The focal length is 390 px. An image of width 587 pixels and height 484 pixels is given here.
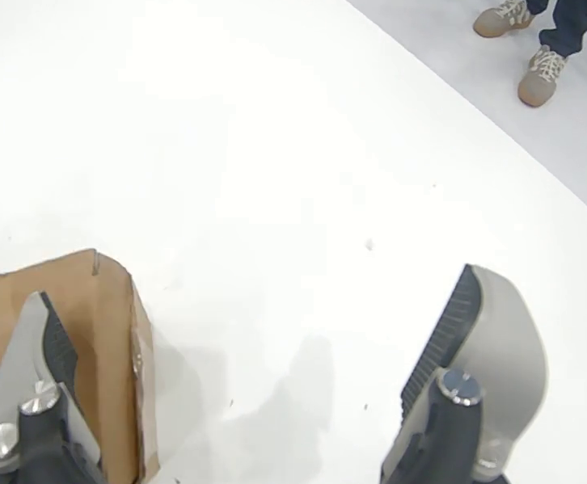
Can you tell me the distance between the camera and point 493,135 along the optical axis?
362 mm

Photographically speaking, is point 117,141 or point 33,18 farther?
point 33,18

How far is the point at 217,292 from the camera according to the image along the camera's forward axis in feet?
0.765

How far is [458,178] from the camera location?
328 millimetres

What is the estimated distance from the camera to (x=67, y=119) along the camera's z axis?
10.27 inches

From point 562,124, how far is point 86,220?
1.734m

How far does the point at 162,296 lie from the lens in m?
0.222

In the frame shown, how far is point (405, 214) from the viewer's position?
29.8 centimetres

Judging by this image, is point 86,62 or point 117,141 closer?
point 117,141

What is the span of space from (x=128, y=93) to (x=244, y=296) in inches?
7.18

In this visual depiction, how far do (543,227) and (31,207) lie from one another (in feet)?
1.217

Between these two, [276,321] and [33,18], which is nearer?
[276,321]

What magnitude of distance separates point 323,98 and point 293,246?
0.465 feet

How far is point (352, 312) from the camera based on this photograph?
25.1cm

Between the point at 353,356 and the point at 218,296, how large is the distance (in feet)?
0.292

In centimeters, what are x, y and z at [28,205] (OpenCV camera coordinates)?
(-16.6, -2.5, 22.4)

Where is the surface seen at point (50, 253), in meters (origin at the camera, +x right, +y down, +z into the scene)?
(-0.145, 0.005, 0.215)

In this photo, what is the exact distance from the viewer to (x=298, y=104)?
1.058 ft

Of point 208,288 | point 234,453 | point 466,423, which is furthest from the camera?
point 208,288

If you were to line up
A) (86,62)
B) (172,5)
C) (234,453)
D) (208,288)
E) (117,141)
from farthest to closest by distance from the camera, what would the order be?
(172,5) → (86,62) → (117,141) → (208,288) → (234,453)

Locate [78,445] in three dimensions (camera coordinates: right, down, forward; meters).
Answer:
(-0.044, 0.043, 0.072)

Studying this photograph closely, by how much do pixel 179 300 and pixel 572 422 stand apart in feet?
0.839

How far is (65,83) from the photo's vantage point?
0.901ft
